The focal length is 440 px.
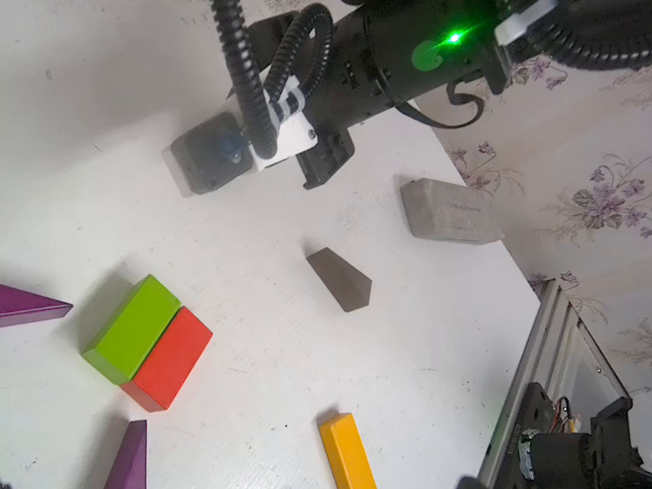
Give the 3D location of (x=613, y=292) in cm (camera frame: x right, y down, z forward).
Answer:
(41.9, 6.9, 77.2)

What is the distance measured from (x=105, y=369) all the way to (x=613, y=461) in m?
0.48

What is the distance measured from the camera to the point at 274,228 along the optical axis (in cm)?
40.9

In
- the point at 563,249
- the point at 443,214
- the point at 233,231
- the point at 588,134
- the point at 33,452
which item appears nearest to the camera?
the point at 33,452

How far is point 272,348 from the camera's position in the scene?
36.5 centimetres

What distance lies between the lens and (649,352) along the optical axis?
0.79m

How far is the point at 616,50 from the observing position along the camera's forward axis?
211mm

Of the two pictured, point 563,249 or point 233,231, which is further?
point 563,249

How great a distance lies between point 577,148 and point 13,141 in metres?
0.71

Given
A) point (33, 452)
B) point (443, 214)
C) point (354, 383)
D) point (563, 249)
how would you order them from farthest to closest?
point (563, 249)
point (443, 214)
point (354, 383)
point (33, 452)

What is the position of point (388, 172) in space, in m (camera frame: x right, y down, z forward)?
(0.070, -0.083, 0.572)

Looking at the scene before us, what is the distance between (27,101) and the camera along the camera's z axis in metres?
0.28

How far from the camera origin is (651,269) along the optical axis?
0.73m

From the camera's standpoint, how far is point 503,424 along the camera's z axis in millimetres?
561

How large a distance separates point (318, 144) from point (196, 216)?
0.416 feet

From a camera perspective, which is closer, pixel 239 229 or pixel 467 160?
pixel 239 229

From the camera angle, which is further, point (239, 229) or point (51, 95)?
point (239, 229)

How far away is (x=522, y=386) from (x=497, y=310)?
0.299ft

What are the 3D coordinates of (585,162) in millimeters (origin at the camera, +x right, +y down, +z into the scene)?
(350, -107, 710)

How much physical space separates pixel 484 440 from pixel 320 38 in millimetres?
452

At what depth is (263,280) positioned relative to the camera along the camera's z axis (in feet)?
1.25

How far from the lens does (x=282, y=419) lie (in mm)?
349

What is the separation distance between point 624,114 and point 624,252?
188mm
